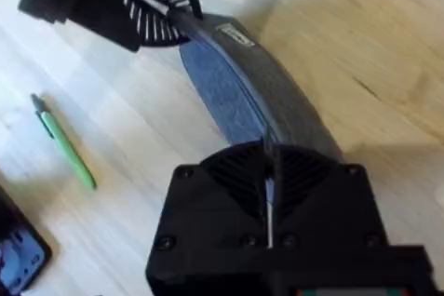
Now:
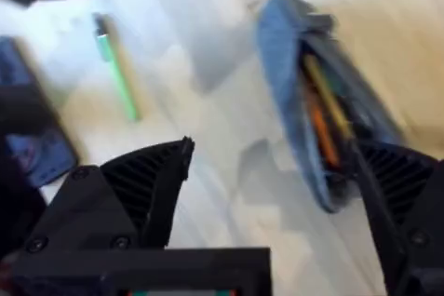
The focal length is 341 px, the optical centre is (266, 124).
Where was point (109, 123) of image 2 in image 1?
[70, 201]
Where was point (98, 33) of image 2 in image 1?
[39, 112]
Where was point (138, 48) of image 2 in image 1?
[80, 116]
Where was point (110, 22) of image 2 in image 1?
[48, 100]
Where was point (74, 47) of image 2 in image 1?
[22, 137]
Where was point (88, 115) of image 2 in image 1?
[49, 200]
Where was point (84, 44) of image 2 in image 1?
[31, 131]
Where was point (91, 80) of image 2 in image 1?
[44, 163]
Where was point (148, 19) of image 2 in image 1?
[82, 84]
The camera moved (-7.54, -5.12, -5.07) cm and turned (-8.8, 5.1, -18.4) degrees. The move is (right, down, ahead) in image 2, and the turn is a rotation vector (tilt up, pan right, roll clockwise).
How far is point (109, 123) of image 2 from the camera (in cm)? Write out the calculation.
Match in image 1: (70, 201)
Lens distortion: small
With the camera's turn undone = (70, 201) rotated by (8.8, -5.1, 18.4) degrees = (23, 78)
Shift in x = 23 - 109 = -86 px
Pixels from centre = 23 - 266 = -243 px
Depth = (focal length × move right - pixels from centre × move ahead) / shift = (341 × (-7.54) - (-243) × (-5.07)) / (-86) = (-2571.14 - 1232.01) / (-86) = -3803.15 / (-86) = 44.2 cm
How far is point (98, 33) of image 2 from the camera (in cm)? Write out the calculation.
Match in image 1: (39, 112)
Lens distortion: small
With the camera's turn undone = (39, 112) rotated by (8.8, -5.1, 18.4) degrees = (10, -27)
Shift in x = 10 - 98 = -88 px
Pixels from centre = 10 - 266 = -256 px
Depth = (focal length × move right - pixels from centre × move ahead) / shift = (341 × (-7.54) - (-256) × (-5.07)) / (-88) = (-2571.14 - 1297.92) / (-88) = -3869.06 / (-88) = 44.0 cm
